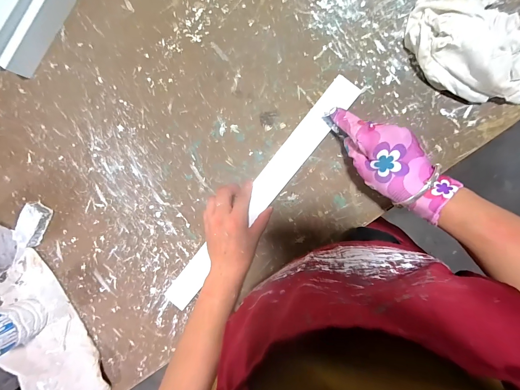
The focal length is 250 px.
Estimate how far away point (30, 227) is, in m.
0.417
